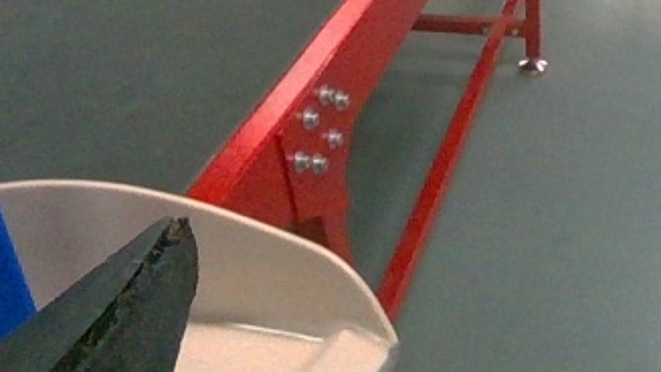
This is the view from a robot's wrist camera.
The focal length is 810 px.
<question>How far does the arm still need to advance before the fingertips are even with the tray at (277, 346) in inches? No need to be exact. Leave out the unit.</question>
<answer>4</answer>
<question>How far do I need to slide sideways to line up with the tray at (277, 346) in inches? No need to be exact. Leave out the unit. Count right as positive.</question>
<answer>-3</answer>
